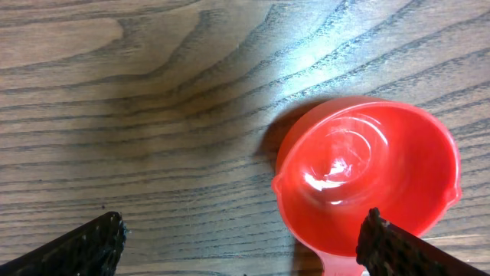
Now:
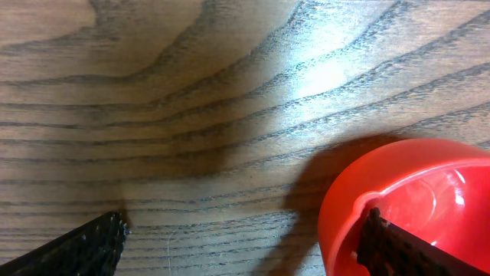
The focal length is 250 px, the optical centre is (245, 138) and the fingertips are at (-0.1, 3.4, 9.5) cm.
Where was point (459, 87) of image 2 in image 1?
[405, 58]
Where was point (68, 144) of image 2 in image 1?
[107, 130]
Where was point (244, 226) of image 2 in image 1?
[247, 185]
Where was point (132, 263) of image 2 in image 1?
[161, 223]
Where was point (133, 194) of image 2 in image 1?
[158, 165]
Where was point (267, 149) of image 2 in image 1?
[259, 120]
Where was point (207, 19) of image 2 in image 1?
[204, 25]
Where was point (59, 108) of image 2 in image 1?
[99, 102]
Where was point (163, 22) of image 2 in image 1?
[172, 30]
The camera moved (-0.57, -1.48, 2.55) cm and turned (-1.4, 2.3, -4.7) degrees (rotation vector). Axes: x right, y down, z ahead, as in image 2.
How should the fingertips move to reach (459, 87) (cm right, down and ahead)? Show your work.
Same point in image 1: (405, 58)
Lens distortion: small
Without the rotation = (405, 58) rotated by (1.4, -2.3, 4.7) degrees = (398, 66)
Shift in x = 398 - 459 = -61 px
Pixels from centre = 398 - 245 = 153 px
Depth = (focal length * move right - pixels from centre * move ahead) / shift = (250 * (-0.57) - 153 * 2.55) / (-61) = (-142.5 - 390.15) / (-61) = -532.65 / (-61) = 8.7 cm
Right of the camera = (x - centre x) * depth / focal length = (459 - 245) * 8.7 / 250 = 7.4 cm
Down from the camera = (y - centre y) * depth / focal length = (87 - 138) * 8.7 / 250 = -1.8 cm
From the fingertips = (right, down, depth) - fingertips = (7.4, -1.8, 8.7) - (-0.1, 3.4, 9.5) = (7.5, -5.2, -0.8) cm
Would closing now pinch that exact spot? no
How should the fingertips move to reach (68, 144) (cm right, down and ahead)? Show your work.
Same point in image 1: (107, 130)
Lens distortion: small
Without the rotation = (107, 130) rotated by (1.4, -2.3, 4.7) degrees = (95, 112)
Shift in y = 112 - 144 = -32 px
Pixels from centre = 112 - 138 = -26 px
Depth = (focal length * move down - pixels from centre * move ahead) / shift = (250 * (-1.48) - (-26) * 2.55) / (-32) = (-370 - (-66.3)) / (-32) = -303.7 / (-32) = 9.5 cm
Right of the camera = (x - centre x) * depth / focal length = (68 - 245) * 9.5 / 250 = -6.7 cm
Down from the camera = (y - centre y) * depth / focal length = (144 - 138) * 9.5 / 250 = 0.2 cm
From the fingertips = (right, down, depth) - fingertips = (-6.7, 0.2, 9.5) - (-0.1, 3.4, 9.5) = (-6.6, -3.2, 0.0) cm
Would closing now pinch that exact spot? no
